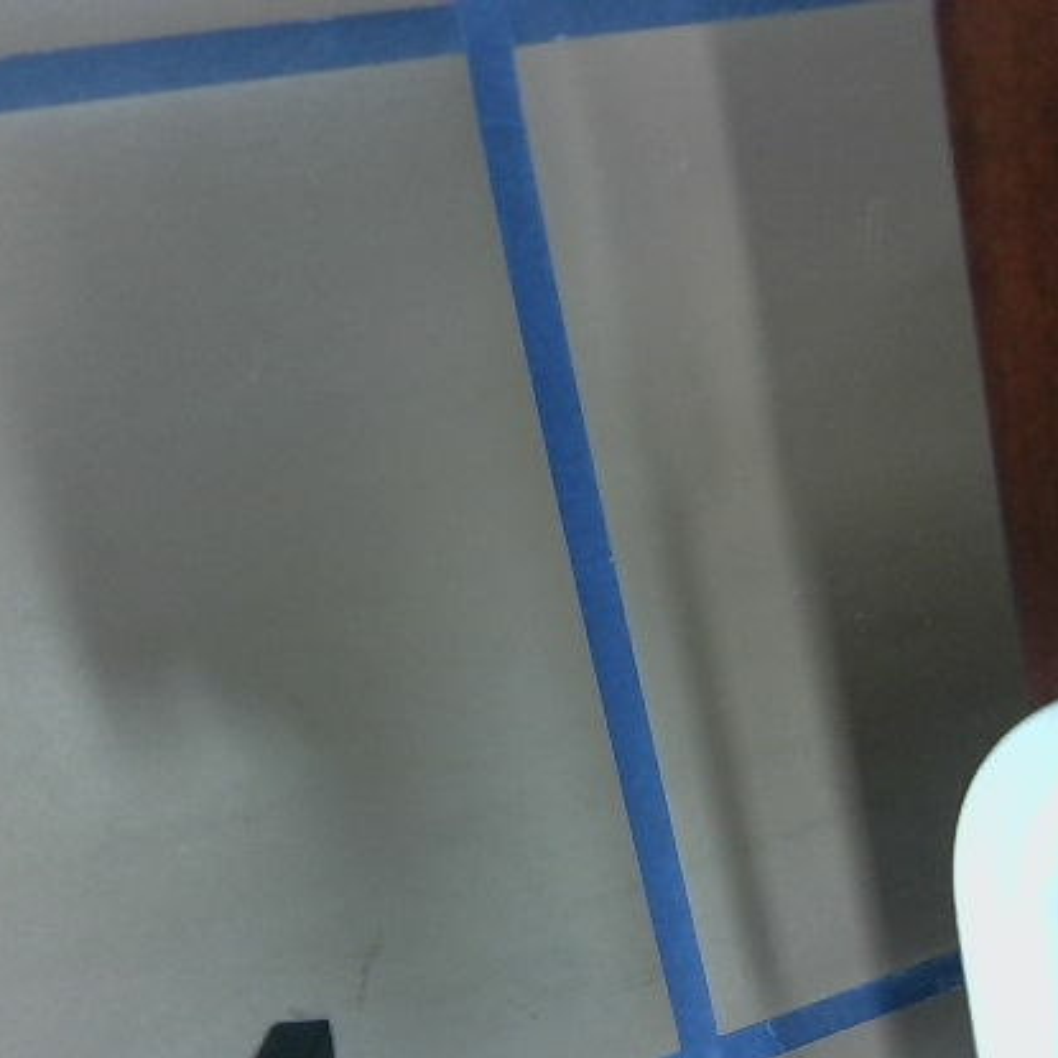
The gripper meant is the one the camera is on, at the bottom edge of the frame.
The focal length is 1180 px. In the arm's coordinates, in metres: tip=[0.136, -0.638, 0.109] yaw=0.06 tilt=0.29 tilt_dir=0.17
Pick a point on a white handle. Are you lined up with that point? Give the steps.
White handle: at (1046, 967)
Spot straight below the gripper: (511, 834)
Gap right in the image ≈ 0.027 m
Gap up in the image ≈ 0.020 m (measured parallel to the ground, though from here the point appears below the landing spot)
Image right, in the arm's axes = (cos(yaw), sin(yaw)) = (cos(0.06), sin(0.06)) = (0.998, 0.060)
Image up, in the arm's axes = (-sin(yaw), cos(yaw)) = (-0.060, 0.998)
Move = gap right * image right + gap up * image up = 0.027 * (0.998, 0.060) + 0.020 * (-0.060, 0.998) = (0.026, 0.022) m
Goal = tip + move = (0.136, -0.638) + (0.026, 0.022) = (0.162, -0.616) m
Distance to move = sqrt(0.026^2 + 0.022^2) = 0.034 m
Lined up (within 0.02 m)? 0.034 >= 0.02, so no
